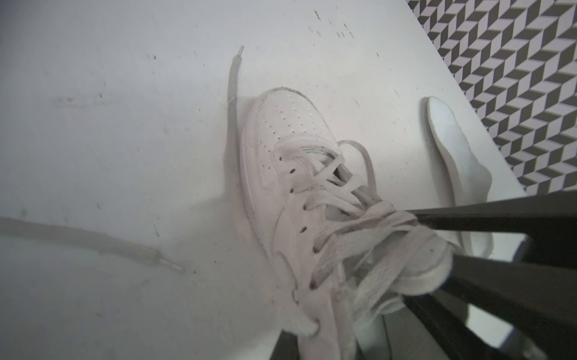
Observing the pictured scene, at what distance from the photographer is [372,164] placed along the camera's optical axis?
26.3 centimetres

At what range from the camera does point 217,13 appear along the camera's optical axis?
243mm

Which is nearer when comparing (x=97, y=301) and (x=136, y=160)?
(x=97, y=301)

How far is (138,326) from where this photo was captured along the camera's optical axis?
127mm

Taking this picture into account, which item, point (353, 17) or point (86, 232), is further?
point (353, 17)

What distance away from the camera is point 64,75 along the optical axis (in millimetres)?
157

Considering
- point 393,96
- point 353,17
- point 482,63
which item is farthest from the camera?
point 482,63

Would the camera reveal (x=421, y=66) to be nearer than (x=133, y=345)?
No

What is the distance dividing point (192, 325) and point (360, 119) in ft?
0.92

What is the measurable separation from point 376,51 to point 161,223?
1.372 ft

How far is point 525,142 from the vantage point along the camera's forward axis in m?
0.46

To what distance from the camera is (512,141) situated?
0.48m

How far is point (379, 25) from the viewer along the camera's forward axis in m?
0.41

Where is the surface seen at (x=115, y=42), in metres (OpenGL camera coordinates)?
(-0.168, 0.125, -0.182)

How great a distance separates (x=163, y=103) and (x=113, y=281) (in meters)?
0.14

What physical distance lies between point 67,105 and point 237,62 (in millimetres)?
150

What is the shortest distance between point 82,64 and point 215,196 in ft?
0.48

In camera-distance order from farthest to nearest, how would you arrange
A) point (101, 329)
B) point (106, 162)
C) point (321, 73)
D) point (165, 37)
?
point (321, 73) > point (165, 37) > point (106, 162) > point (101, 329)

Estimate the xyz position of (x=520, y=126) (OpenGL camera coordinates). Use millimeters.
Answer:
(498, 140, -461)

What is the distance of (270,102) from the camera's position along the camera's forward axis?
182 millimetres

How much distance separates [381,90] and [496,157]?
11.55 inches

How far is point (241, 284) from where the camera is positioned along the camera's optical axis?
0.16 m

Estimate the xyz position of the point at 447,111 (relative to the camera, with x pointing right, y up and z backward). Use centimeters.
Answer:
(26.7, 13.8, -37.4)
